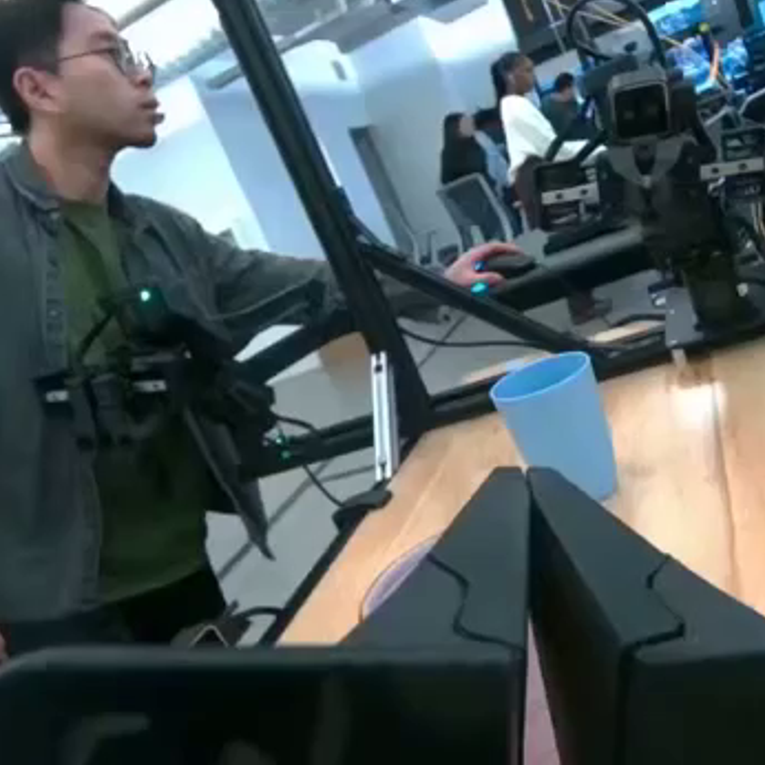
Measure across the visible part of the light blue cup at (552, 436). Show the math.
Actual span ≈ 6.9 cm
Edges: (517, 448), (605, 418)
Span in the image = √((605 - 517)² + (448 - 418)²) = 93 px
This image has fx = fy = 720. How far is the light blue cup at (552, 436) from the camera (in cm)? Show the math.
Depth = focal length × actual span / span in the image = 720 × 6.9 / 93 = 53.4 cm
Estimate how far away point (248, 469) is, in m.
0.948
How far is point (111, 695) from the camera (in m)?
0.035
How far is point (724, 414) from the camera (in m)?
0.595
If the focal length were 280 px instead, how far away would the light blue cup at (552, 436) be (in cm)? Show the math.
Depth = focal length × actual span / span in the image = 280 × 6.9 / 93 = 20.8 cm
